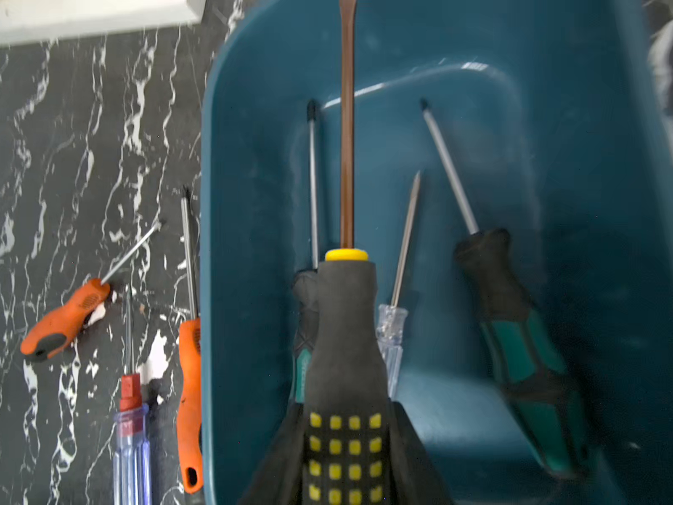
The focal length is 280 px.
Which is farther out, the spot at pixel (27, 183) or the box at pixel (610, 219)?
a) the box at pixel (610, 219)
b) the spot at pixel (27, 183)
b
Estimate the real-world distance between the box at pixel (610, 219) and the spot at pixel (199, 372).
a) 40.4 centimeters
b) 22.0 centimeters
b
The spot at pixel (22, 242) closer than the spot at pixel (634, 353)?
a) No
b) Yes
a
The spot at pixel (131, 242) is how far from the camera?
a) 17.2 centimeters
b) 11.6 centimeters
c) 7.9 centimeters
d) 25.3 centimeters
d
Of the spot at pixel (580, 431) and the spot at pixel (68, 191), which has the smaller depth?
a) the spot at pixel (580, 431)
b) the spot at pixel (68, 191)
a
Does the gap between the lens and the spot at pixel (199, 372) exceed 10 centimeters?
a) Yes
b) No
a
